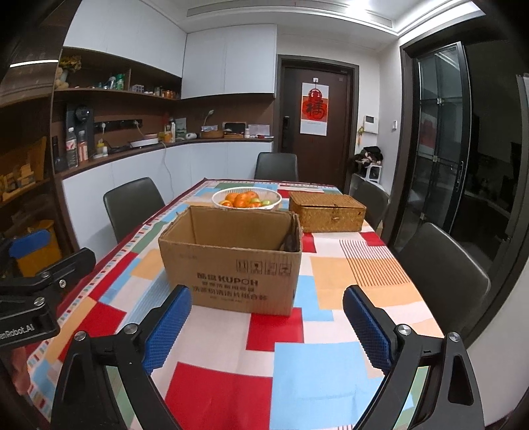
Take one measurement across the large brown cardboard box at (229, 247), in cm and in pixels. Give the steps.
Real span ≈ 20.0 cm
Edge pixels: (224, 309), (233, 209)
Apparent span = √((233 − 224)² + (309 − 209)²) = 100 px
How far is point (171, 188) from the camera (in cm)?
171.7
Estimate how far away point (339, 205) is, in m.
0.64
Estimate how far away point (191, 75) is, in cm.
162.0
